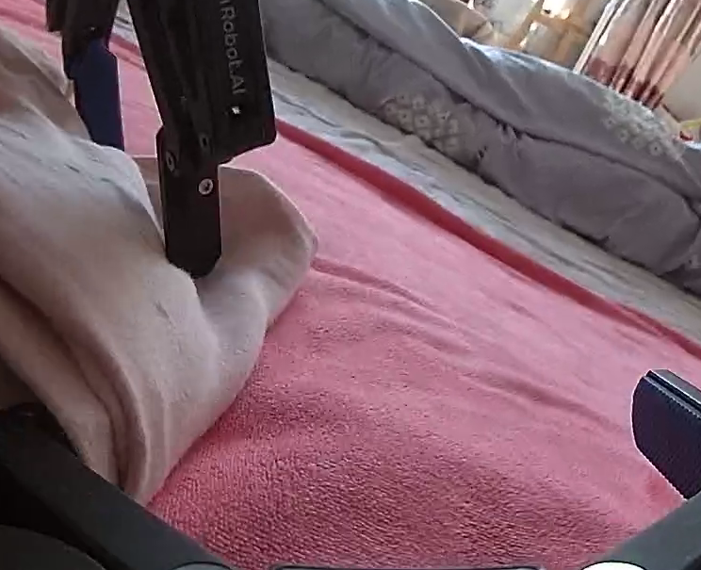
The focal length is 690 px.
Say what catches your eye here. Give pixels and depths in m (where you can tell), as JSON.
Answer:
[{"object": "blanket", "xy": [443, 360]}, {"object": "grey duvet", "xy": [583, 143], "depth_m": 1.040}]

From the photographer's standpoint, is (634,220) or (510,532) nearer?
(510,532)

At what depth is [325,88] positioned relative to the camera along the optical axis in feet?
3.476

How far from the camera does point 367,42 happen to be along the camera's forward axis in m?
1.047

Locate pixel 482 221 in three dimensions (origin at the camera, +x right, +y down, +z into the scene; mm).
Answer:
(136, -64, 720)

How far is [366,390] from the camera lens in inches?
8.24

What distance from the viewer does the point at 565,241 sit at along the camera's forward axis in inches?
34.83

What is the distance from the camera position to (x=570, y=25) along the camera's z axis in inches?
92.77

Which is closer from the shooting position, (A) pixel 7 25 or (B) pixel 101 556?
(B) pixel 101 556

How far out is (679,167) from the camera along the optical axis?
3.396 feet

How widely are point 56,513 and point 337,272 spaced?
241mm

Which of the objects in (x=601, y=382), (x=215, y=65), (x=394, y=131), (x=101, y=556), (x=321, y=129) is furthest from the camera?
(x=394, y=131)

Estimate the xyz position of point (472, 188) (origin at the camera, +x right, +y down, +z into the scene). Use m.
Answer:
(0.154, -0.121, 0.886)

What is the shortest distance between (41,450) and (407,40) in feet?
3.483

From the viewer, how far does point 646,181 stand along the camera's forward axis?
1.021 metres

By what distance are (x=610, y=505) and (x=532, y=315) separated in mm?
257

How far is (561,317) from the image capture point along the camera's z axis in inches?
19.93

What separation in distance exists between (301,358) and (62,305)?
0.108 metres
